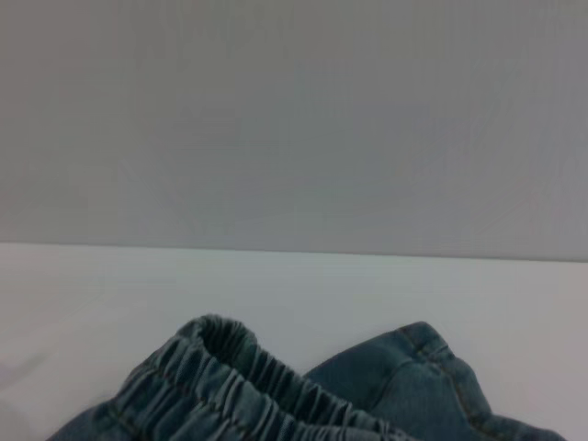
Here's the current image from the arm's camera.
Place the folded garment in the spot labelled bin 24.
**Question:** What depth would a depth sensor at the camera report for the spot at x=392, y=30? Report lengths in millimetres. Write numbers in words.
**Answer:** three hundred twenty-one millimetres

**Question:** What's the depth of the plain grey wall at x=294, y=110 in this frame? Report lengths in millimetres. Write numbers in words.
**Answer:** three hundred sixty-one millimetres

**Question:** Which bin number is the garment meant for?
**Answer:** Bin 24.

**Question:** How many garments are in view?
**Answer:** There appears to be one garment in view.

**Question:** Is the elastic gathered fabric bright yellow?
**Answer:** No, it's dark blue-green.

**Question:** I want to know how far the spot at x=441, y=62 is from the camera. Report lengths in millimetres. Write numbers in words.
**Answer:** three hundred twenty-eight millimetres

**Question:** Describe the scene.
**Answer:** A crumpled dark teal piece of clothing with a gathered, elastic-looking edge lies on a plain white surface. Behind it is a plain, light grey upright surface. The rest of the scene is empty.

